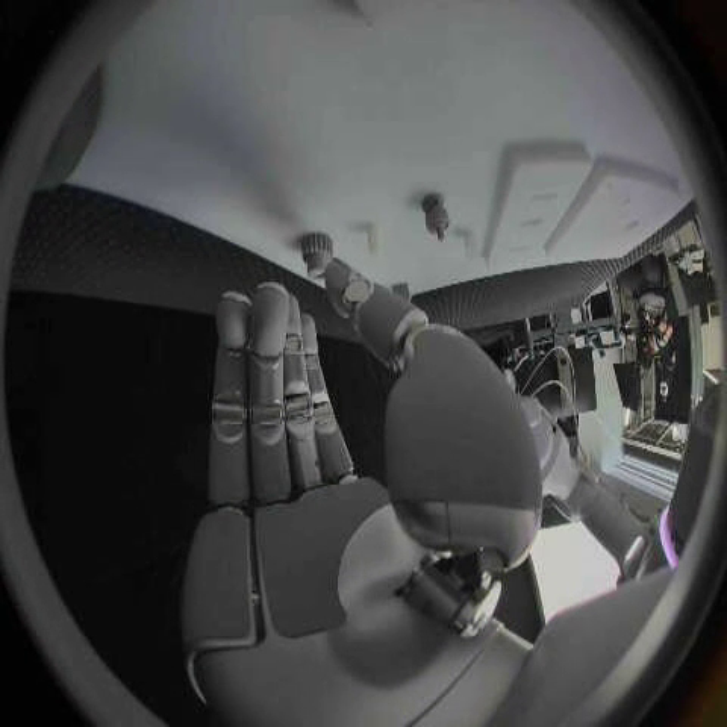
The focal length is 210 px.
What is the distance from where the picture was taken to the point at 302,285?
0.205m

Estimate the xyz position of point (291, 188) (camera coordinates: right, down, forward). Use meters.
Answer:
(-0.034, -0.071, 0.087)

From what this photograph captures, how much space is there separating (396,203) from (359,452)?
108.9cm

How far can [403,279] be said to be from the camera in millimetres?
211

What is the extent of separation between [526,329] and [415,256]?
1194 millimetres

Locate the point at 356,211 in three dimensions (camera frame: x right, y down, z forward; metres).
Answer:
(-0.001, -0.073, 0.110)

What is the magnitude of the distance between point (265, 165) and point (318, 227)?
0.171 feet

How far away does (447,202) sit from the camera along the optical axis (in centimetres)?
10.5

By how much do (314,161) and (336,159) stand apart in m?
0.010

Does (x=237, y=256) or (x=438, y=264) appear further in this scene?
(x=438, y=264)

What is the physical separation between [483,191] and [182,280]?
0.777 ft

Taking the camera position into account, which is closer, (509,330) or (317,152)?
(317,152)

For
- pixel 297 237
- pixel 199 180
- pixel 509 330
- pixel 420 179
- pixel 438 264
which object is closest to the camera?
pixel 199 180

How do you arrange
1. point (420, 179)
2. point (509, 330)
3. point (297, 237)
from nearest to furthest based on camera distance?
point (420, 179), point (297, 237), point (509, 330)

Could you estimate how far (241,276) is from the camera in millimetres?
161

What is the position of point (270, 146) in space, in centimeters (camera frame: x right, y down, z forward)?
(-3.7, -7.2, 6.2)

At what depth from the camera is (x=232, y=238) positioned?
0.355 ft

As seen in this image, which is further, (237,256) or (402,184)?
(237,256)

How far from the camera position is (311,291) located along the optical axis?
22.1 centimetres

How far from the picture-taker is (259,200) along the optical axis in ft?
0.290

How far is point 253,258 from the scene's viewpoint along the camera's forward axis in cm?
14.4

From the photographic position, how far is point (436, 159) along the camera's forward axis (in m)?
0.077

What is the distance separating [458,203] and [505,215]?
36 millimetres
